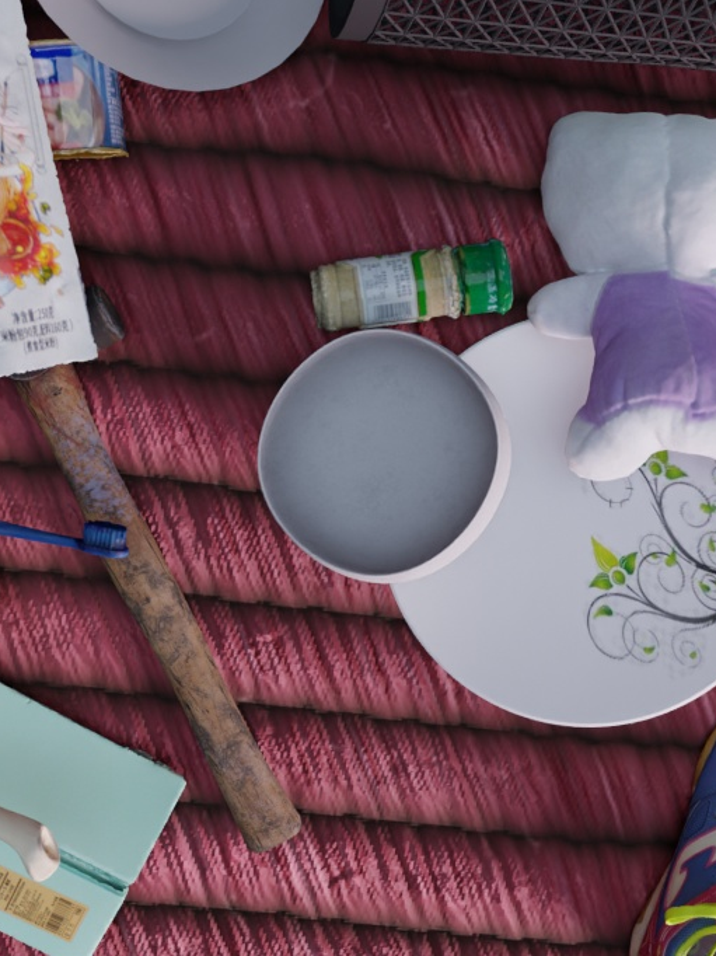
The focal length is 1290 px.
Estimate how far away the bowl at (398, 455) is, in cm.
69.9
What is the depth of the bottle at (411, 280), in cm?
71.3
